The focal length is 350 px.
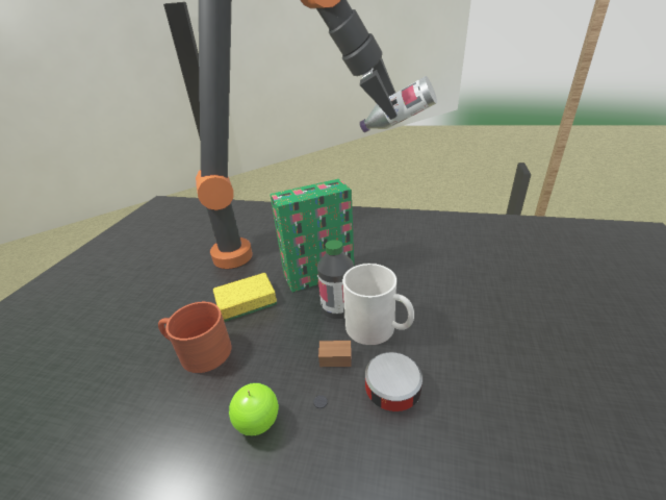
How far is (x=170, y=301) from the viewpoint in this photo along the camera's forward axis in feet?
2.475

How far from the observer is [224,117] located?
68.8 centimetres

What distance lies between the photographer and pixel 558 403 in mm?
511

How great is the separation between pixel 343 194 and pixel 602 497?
560 mm

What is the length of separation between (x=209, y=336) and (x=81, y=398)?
0.748 feet

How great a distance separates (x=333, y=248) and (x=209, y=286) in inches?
13.20

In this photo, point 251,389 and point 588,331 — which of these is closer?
point 251,389

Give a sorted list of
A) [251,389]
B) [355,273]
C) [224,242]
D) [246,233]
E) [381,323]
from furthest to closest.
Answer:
[246,233] > [224,242] > [355,273] > [381,323] > [251,389]

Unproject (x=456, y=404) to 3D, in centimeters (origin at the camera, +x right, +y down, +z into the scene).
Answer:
(18.1, 22.7, 52.0)

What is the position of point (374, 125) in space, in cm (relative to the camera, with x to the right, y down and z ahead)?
(9.8, -29.8, 84.8)

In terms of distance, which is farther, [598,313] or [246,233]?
[246,233]

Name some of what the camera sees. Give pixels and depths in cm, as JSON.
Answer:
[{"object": "box", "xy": [311, 227], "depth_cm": 69.1}, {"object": "block", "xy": [334, 353], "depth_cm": 57.9}, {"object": "mug", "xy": [373, 310], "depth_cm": 57.7}, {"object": "can", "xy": [393, 381], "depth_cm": 51.8}]

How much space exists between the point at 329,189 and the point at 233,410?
41.6 cm

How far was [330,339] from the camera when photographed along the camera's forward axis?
2.098 ft

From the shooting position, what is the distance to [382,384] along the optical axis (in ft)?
1.689

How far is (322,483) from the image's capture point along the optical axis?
443mm

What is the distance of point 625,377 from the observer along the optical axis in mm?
539

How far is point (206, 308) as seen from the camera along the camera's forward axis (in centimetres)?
62.9
